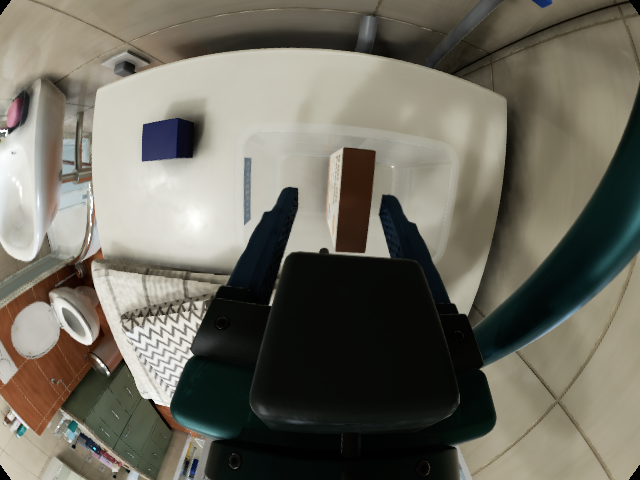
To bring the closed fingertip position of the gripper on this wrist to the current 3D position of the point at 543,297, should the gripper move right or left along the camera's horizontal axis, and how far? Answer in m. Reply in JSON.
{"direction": "right", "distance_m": 0.067}

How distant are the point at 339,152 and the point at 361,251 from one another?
0.215ft

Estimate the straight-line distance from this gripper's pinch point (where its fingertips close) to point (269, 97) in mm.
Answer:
149

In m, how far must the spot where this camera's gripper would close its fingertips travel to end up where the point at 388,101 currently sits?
0.147

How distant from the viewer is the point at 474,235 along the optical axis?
27.0cm

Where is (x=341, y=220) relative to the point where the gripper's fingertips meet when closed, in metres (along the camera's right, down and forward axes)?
(-0.001, 0.016, -0.024)

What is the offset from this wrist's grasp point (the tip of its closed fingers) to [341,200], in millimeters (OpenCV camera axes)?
(-1, 4, -27)

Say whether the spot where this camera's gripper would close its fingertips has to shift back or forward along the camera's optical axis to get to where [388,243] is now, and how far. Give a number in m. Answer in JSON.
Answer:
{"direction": "back", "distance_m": 0.033}

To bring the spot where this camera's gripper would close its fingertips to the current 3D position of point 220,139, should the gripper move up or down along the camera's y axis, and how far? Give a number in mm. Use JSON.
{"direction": "up", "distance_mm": 82}

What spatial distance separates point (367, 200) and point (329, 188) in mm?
85

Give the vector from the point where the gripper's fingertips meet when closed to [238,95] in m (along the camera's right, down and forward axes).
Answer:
(-0.102, -0.129, 0.046)

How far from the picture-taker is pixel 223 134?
0.738ft

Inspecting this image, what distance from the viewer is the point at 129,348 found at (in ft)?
0.906

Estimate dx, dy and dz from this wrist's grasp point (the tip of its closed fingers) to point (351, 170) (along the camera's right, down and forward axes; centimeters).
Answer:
(0.4, -1.3, -3.3)

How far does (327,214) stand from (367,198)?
0.092 metres

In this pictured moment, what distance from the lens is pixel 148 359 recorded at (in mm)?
234

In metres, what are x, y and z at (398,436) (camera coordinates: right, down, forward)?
(0.014, 0.035, 0.030)

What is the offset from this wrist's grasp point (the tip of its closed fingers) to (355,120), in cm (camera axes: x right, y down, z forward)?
(2.4, -9.9, 6.0)

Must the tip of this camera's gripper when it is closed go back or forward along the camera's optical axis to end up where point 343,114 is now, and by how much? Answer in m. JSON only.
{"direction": "forward", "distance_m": 0.058}

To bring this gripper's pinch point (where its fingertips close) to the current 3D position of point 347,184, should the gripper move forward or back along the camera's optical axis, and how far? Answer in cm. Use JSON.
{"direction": "back", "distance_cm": 3.0}
